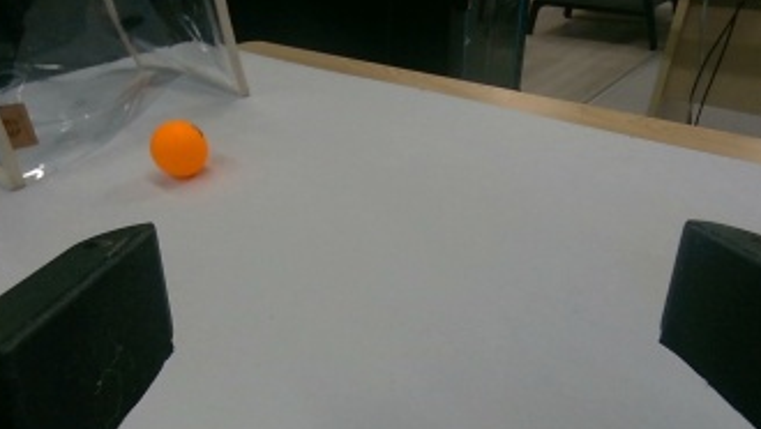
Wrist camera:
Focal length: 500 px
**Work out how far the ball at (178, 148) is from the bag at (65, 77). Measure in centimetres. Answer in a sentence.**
The direct distance between the ball at (178, 148) and the bag at (65, 77) works out to 28.9 centimetres.

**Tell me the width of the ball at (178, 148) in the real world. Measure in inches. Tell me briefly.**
For the ball at (178, 148), the width is 1.5 inches.

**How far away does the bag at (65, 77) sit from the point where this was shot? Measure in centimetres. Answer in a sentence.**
The range from the camera to the bag at (65, 77) is 53.4 centimetres.

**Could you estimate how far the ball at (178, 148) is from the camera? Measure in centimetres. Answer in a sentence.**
The z-distance from the camera to the ball at (178, 148) is 35.3 centimetres.

